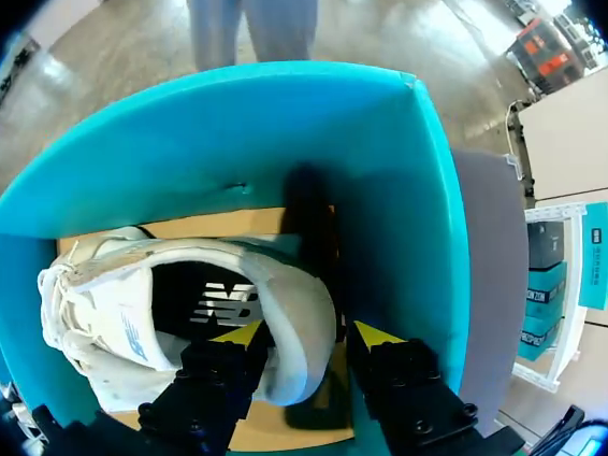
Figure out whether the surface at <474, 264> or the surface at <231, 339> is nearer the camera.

Between the surface at <231, 339> and the surface at <474, 264>, the one more in the foreground is the surface at <231, 339>.

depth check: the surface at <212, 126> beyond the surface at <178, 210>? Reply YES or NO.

NO

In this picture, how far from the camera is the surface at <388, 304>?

Measured from the camera, the surface at <388, 304> is 10.1 cm away.

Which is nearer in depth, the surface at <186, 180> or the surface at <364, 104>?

The surface at <186, 180> and the surface at <364, 104> differ in depth, and the closer of them is the surface at <364, 104>.

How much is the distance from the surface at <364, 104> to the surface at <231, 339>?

The real-world distance between the surface at <364, 104> and the surface at <231, 339> is approximately 10.7 cm.

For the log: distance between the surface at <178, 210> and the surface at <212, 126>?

The surface at <178, 210> and the surface at <212, 126> are 10.8 cm apart.

